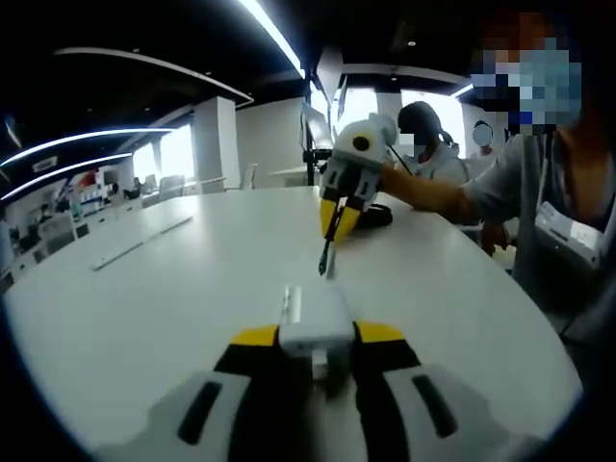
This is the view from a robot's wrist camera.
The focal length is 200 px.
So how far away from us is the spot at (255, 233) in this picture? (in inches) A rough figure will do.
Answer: 13 inches
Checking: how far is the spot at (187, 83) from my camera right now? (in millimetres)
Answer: 2552 millimetres
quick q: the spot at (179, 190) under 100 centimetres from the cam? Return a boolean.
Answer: false
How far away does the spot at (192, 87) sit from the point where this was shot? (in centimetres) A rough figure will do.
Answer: 280 centimetres
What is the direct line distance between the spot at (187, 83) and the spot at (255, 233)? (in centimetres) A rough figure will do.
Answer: 430 centimetres
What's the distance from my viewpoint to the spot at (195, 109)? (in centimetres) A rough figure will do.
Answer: 363 centimetres
